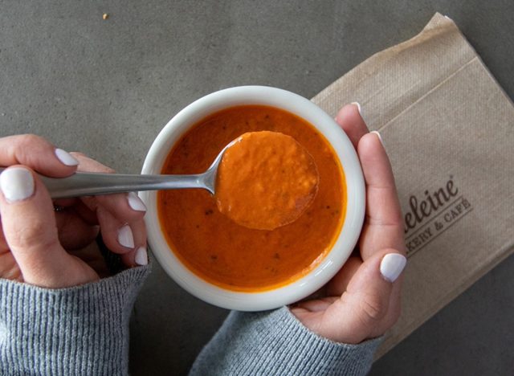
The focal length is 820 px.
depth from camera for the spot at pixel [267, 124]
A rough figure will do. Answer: The distance from the camera to the spot at pixel [267, 124] is 0.43 m.
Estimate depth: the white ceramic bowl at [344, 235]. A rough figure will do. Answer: The white ceramic bowl at [344, 235] sits 0.43 m from the camera.
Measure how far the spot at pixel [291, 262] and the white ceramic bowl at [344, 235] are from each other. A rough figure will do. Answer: distance from the spot at pixel [291, 262] to the white ceramic bowl at [344, 235] is roughly 0.03 m
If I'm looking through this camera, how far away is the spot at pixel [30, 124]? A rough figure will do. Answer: The depth of the spot at pixel [30, 124] is 0.49 m.
